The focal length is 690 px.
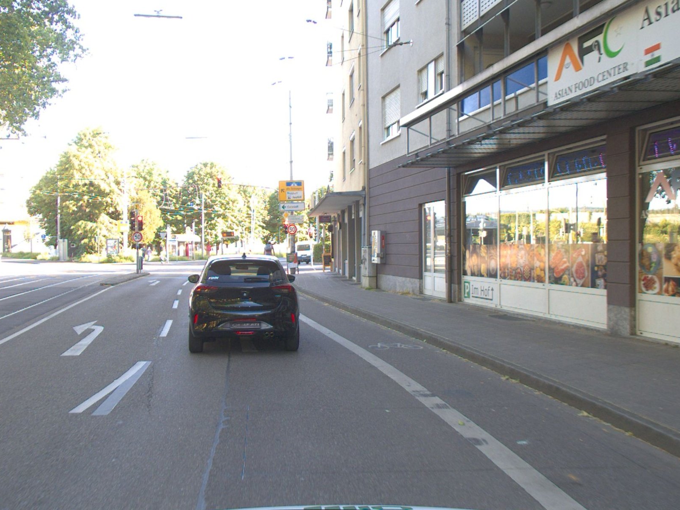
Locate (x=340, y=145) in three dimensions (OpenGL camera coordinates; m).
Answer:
(0.00, 5.42, -35.66)

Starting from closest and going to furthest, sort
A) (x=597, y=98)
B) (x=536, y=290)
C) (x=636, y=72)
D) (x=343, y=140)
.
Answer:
(x=636, y=72) < (x=597, y=98) < (x=536, y=290) < (x=343, y=140)

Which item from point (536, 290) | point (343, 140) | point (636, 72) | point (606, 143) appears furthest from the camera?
point (343, 140)

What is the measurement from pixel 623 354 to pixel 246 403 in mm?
4945

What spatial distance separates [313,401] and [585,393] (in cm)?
277

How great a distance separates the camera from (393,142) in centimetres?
2164

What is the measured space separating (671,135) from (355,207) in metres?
17.8

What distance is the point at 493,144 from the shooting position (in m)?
12.9

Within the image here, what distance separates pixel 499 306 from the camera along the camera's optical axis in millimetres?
14810

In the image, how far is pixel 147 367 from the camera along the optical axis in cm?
892

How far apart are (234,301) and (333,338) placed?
9.95ft

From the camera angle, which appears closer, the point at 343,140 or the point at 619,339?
the point at 619,339

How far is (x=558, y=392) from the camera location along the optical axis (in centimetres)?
752

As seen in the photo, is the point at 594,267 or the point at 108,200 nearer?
the point at 594,267

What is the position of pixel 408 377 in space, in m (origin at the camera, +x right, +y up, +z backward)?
(0.84, -1.44, -8.50)

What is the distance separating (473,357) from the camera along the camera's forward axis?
393 inches

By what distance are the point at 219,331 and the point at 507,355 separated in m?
4.02

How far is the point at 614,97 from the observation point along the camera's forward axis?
8.78m

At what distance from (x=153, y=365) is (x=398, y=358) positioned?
3454 mm

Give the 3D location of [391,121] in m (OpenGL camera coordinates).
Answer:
(1.63, 4.07, -21.96)

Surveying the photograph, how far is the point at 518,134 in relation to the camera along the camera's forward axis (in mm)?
11718

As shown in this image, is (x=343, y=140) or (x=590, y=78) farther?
(x=343, y=140)

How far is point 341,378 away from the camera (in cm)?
828
